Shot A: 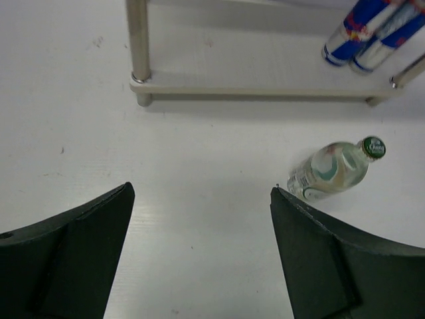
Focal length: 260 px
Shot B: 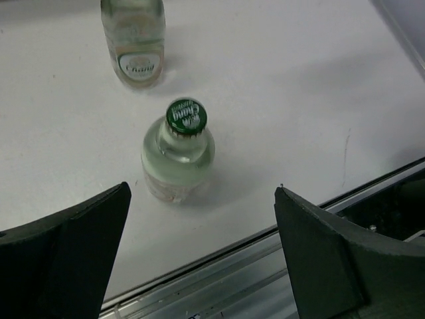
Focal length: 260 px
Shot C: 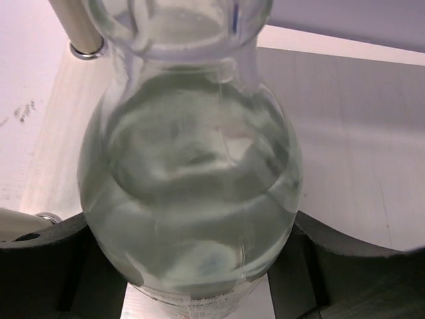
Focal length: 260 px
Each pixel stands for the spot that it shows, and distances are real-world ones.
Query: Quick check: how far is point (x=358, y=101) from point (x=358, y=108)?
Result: Looks like 0.7 centimetres.
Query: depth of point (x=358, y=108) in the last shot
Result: Around 22.8 centimetres.
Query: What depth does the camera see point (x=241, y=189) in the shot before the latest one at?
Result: It's roughly 33.9 centimetres from the lens.
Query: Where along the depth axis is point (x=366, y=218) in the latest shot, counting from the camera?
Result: It's about 19.6 centimetres away.
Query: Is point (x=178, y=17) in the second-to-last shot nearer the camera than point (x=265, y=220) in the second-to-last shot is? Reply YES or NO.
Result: NO
